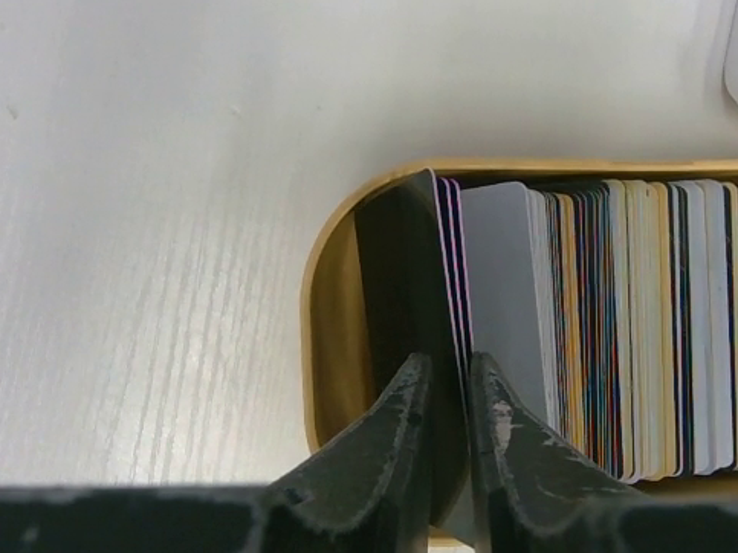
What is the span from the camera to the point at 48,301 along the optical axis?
0.206 metres

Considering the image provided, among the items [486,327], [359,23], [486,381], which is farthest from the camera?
[359,23]

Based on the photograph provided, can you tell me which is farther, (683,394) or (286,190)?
(286,190)

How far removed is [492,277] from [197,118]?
4.05 inches

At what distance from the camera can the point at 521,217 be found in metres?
0.164

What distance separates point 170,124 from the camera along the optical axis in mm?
206

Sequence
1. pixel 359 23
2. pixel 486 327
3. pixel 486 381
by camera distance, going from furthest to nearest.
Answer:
pixel 359 23
pixel 486 327
pixel 486 381

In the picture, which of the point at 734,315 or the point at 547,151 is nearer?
the point at 734,315

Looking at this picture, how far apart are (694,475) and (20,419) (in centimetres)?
20.0

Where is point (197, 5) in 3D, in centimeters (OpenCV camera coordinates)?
(-5.0, -8.1, 20.5)

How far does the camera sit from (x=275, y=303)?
0.210 m

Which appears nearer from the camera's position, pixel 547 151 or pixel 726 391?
pixel 726 391

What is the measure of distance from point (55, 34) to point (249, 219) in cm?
7.5

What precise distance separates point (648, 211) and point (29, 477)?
0.195 m

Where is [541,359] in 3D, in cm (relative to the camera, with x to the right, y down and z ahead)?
(4.5, 2.2, 16.8)

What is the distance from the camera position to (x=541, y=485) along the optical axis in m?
0.075

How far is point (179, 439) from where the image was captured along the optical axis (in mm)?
209

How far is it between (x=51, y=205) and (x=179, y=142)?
40 millimetres

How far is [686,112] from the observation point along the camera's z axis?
0.704 ft

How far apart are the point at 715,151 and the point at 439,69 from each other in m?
0.100

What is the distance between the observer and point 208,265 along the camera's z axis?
0.208m

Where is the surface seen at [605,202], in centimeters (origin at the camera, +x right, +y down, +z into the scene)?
(6.4, -2.0, 17.1)

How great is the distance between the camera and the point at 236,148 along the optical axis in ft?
0.680
